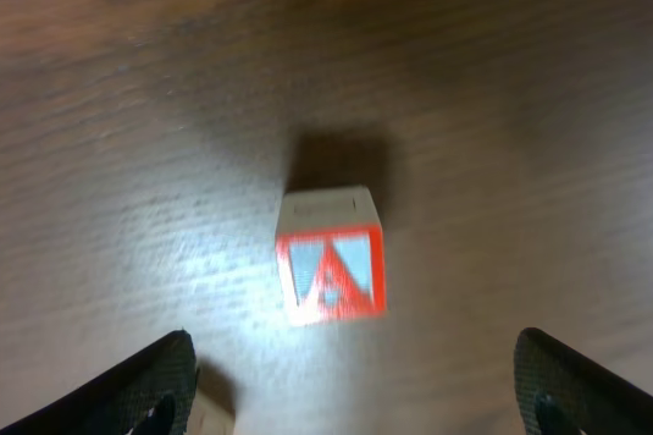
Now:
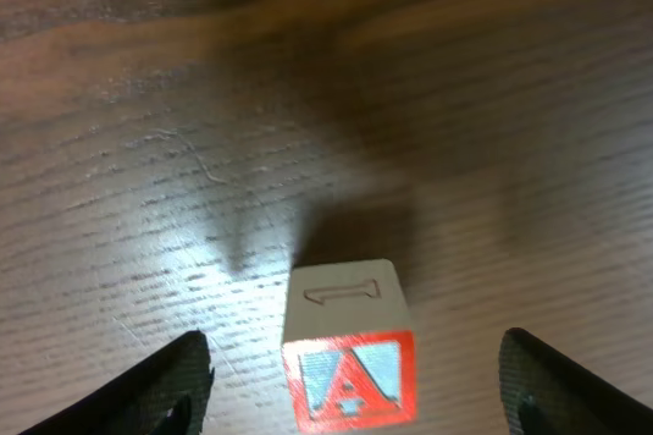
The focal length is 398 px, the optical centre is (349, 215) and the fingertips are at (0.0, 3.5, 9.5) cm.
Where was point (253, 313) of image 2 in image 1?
[250, 237]
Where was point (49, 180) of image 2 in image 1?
[85, 112]
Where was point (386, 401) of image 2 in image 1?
[360, 293]
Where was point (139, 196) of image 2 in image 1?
[158, 128]
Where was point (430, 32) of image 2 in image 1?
out of view
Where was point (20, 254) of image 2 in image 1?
[56, 178]
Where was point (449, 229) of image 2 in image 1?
[420, 160]
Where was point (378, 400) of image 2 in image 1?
[354, 292]
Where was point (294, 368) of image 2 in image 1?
[284, 257]
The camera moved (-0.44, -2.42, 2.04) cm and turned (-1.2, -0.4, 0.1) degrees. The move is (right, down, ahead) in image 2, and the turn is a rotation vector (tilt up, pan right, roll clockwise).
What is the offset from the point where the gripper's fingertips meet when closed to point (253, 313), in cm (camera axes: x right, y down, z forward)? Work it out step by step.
Same point in image 1: (250, 237)
Lens distortion: small
Corrected for the turn = (250, 237) rotated by (1.2, 0.4, -0.1) degrees = (253, 229)
Shift in y = 229 - 313 = -84 px
Pixels from centre = 229 - 215 = 14 px
Depth = (focal length × move down - pixels from centre × move ahead) / shift = (398 × (-2.42) - 14 × 2.04) / (-84) = (-963.16 - 28.56) / (-84) = -991.72 / (-84) = 11.8 cm
Right of the camera = (x - centre x) × depth / focal length = (253 - 349) × 11.8 / 398 = -2.8 cm
Down from the camera = (y - centre y) × depth / focal length = (313 - 215) × 11.8 / 398 = 2.9 cm
Offset = (right, down, depth) - fingertips = (-2.8, 2.9, 11.8) - (0.0, 3.5, 9.5) = (-2.8, -0.6, 2.3) cm
Between the fingers? no
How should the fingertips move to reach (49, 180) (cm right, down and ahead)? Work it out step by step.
Same point in image 1: (85, 112)
Lens distortion: small
Corrected for the turn = (85, 112) rotated by (1.2, 0.4, -0.1) degrees = (87, 104)
Shift in y = 104 - 180 = -76 px
Pixels from centre = 104 - 215 = -111 px
Depth = (focal length × move down - pixels from centre × move ahead) / shift = (398 × (-2.42) - (-111) × 2.04) / (-76) = (-963.16 - (-226.44)) / (-76) = -736.72 / (-76) = 9.7 cm
Right of the camera = (x - centre x) × depth / focal length = (49 - 349) × 9.7 / 398 = -7.3 cm
Down from the camera = (y - centre y) × depth / focal length = (180 - 215) × 9.7 / 398 = -0.9 cm
Offset = (right, down, depth) - fingertips = (-7.3, -0.9, 9.7) - (0.0, 3.5, 9.5) = (-7.3, -4.4, 0.2) cm
Between the fingers? no
